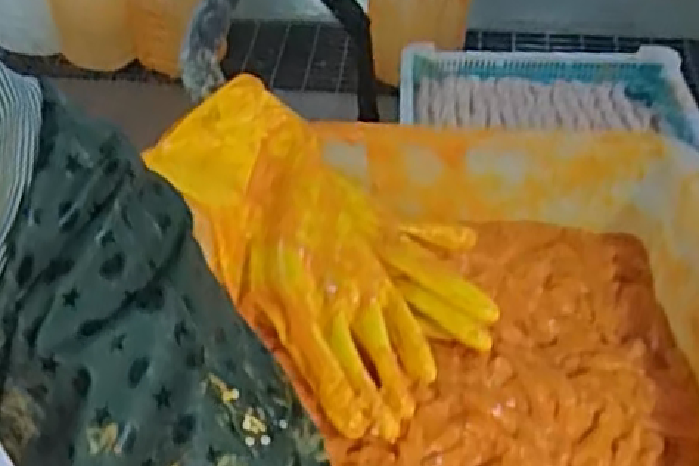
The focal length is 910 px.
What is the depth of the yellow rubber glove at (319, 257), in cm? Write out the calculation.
Endpoints: (210, 96), (436, 376)
Physical size ≈ 28.2 cm
Size in pixels = √((436 − 210)² + (376 − 96)²) = 360 px
Distance from the camera = focal length × physical size ÷ size in pixels = 910 × 28.2 ÷ 360 = 71.3 cm
